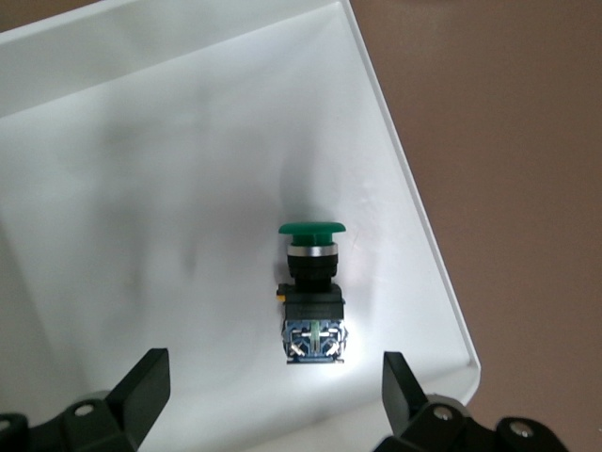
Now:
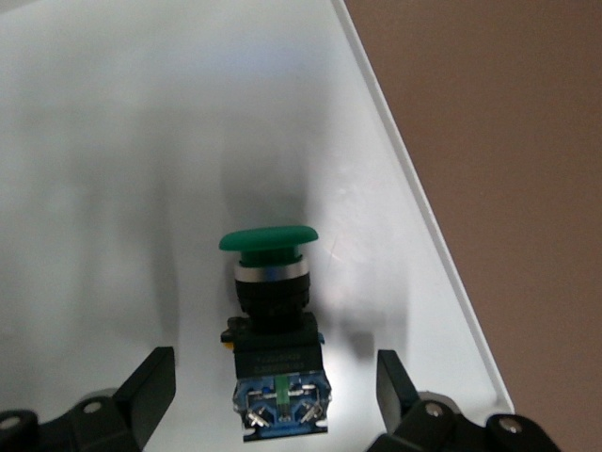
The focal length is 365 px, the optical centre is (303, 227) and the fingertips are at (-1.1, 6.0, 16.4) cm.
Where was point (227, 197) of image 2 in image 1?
[282, 198]
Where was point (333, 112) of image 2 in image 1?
[361, 144]
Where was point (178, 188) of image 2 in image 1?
[249, 190]
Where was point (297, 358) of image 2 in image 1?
[326, 310]
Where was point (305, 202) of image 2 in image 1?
[337, 206]
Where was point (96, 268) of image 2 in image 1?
[192, 243]
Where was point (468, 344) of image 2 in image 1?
[450, 318]
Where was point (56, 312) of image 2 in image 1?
[163, 271]
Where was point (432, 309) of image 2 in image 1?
[423, 290]
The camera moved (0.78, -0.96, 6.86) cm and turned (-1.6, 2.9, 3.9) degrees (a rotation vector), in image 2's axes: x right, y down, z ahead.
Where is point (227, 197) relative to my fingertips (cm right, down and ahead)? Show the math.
Match in image 1: (282, 198)
Lens distortion: small
With the camera's turn undone = (282, 198) rotated by (1.6, -2.9, -3.9) degrees = (261, 190)
Shift in x = 261 - 227 = 34 px
Pixels from centre = 261 - 303 = -42 px
Depth = (focal length * move right - pixels from centre * move ahead) / shift = (365 * 0.78 - (-42) * 6.86) / 34 = (284.7 - (-288.12)) / 34 = 572.82 / 34 = 16.8 cm
Right of the camera = (x - centre x) * depth / focal length = (227 - 303) * 16.8 / 365 = -3.5 cm
Down from the camera = (y - centre y) * depth / focal length = (197 - 227) * 16.8 / 365 = -1.4 cm
From the fingertips = (right, down, depth) - fingertips = (-3.5, -1.4, 16.8) - (-1.1, 6.0, 16.4) = (-2.4, -7.4, 0.4) cm
Between the fingers? no
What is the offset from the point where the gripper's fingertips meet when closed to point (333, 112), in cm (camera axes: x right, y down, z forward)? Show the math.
Match in image 1: (361, 144)
Lens distortion: small
With the camera's turn undone = (361, 144) rotated by (1.6, -2.9, -3.9) degrees = (336, 131)
Shift in y = 131 - 112 = 19 px
Pixels from centre = 131 - 227 = -96 px
Depth = (focal length * move down - pixels from centre * move ahead) / shift = (365 * (-0.96) - (-96) * 6.86) / 19 = (-350.4 - (-658.56)) / 19 = 308.16 / 19 = 16.2 cm
Right of the camera = (x - centre x) * depth / focal length = (333 - 303) * 16.2 / 365 = 1.3 cm
Down from the camera = (y - centre y) * depth / focal length = (112 - 227) * 16.2 / 365 = -5.1 cm
From the fingertips = (right, down, depth) - fingertips = (1.3, -5.1, 16.2) - (-1.1, 6.0, 16.4) = (2.4, -11.1, -0.2) cm
Between the fingers? no
